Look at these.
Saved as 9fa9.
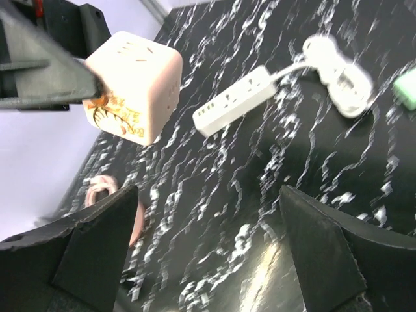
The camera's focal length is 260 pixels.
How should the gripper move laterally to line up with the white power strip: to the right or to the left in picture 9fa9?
right
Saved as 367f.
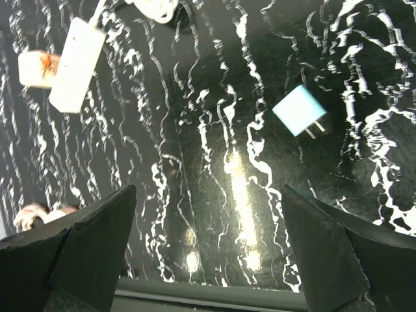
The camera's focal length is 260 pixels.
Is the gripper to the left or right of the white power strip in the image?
right
